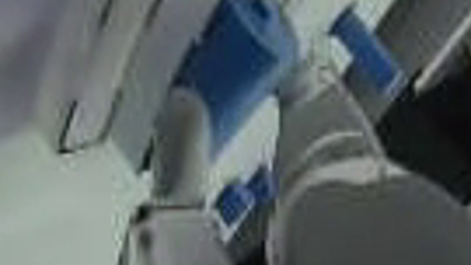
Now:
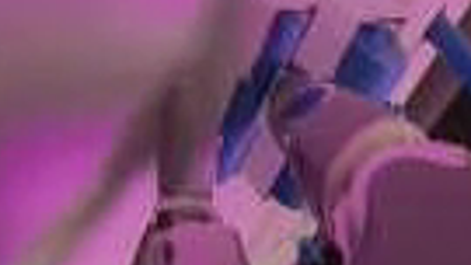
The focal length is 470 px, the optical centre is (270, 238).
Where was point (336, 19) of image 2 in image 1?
out of view
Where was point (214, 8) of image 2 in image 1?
out of view
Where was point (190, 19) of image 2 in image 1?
out of view
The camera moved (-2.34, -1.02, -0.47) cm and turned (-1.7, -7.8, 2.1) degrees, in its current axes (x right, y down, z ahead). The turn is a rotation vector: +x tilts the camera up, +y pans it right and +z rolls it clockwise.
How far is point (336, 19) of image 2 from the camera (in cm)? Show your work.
Match in image 1: out of view, so can't triangulate
Estimated depth ≈ 13.1 cm
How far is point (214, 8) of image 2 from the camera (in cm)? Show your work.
Match in image 1: out of view, so can't triangulate
Estimated depth ≈ 11.2 cm
